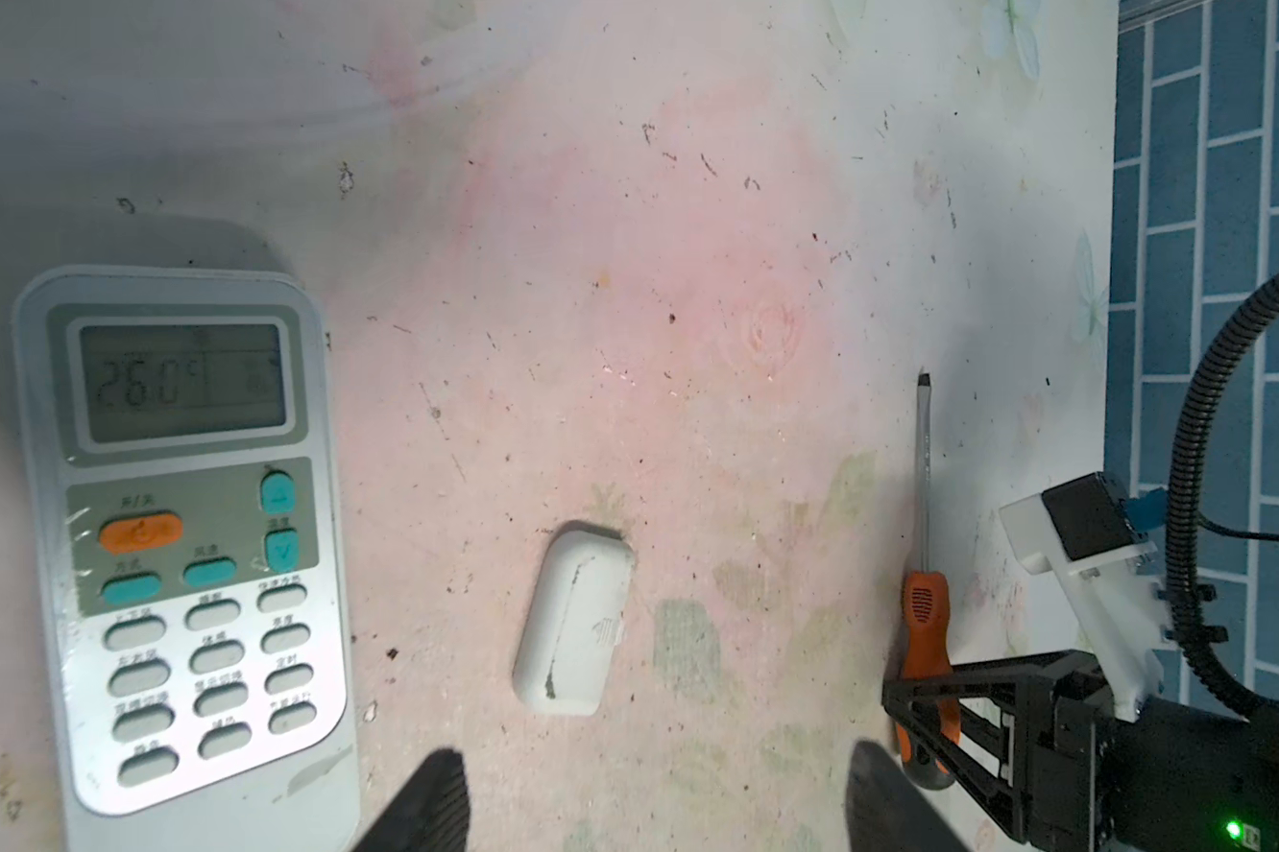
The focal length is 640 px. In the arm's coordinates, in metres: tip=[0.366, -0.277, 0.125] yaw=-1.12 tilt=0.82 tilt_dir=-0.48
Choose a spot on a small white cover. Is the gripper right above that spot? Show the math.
Small white cover: at (570, 628)
Spot straight below the gripper: (377, 593)
Offset right in the picture ≈ 0.057 m
Offset up in the picture ≈ -0.020 m
Picture right, in the arm's axes = (cos(yaw), sin(yaw)) = (cos(-1.12), sin(-1.12)) = (0.436, -0.900)
Picture up, in the arm's axes = (-sin(yaw), cos(yaw)) = (0.900, 0.436)
Move = offset right × picture right + offset up × picture up = 0.057 × (0.436, -0.900) + (-0.020) × (0.900, 0.436) = (0.007, -0.060) m
Target = tip + move = (0.366, -0.277) + (0.007, -0.060) = (0.373, -0.337) m
Length of the move = √(0.007² + (-0.060)²) = 0.060 m
Lined up (within 0.02 m)? 0.060 ≥ 0.02, so no
